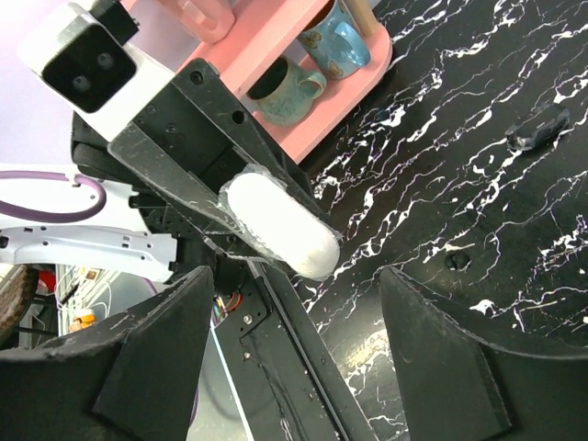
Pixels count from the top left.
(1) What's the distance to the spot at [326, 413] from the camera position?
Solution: about 18.2 inches
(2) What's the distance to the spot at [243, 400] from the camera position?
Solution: about 21.0 inches
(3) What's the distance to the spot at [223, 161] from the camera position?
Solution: about 9.1 inches
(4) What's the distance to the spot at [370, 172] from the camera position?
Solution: about 21.8 inches
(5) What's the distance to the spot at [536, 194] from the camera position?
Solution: about 16.3 inches
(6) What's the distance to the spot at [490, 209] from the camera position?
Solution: about 17.2 inches
